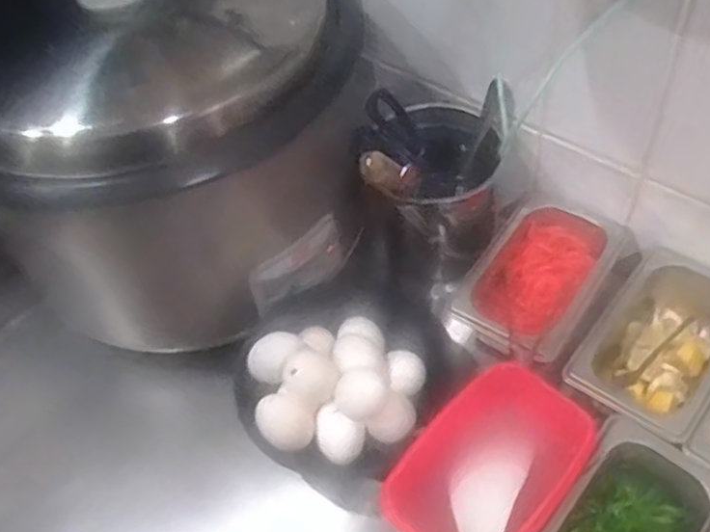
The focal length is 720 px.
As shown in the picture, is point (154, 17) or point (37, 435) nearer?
point (154, 17)

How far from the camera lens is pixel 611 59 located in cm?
55.7

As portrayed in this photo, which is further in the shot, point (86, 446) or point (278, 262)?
point (86, 446)

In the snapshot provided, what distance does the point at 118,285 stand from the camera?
2.385ft

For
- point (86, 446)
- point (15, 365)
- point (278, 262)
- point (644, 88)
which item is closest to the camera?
point (644, 88)

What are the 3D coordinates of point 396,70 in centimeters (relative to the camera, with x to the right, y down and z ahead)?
(4.3, -19.8, 72.8)

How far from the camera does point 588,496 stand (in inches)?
21.34

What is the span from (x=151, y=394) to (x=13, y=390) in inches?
6.06

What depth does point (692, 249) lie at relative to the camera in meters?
0.62

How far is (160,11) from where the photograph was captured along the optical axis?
23.53 inches

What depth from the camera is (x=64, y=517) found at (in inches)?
25.63

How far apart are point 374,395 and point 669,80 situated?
0.33 meters

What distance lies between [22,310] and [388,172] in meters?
0.45

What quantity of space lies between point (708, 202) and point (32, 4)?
2.097 ft

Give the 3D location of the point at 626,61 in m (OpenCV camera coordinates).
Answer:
(0.210, -0.158, 0.549)

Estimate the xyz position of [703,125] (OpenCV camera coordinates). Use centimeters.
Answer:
(26.8, -10.8, 54.6)

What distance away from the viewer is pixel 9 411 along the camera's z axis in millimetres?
713

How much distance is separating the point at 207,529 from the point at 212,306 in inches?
8.02

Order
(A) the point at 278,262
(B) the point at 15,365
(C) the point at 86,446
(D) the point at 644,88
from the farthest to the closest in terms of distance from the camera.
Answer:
1. (B) the point at 15,365
2. (C) the point at 86,446
3. (A) the point at 278,262
4. (D) the point at 644,88

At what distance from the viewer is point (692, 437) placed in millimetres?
533

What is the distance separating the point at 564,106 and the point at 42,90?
1.869ft

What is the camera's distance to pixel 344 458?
0.58 m
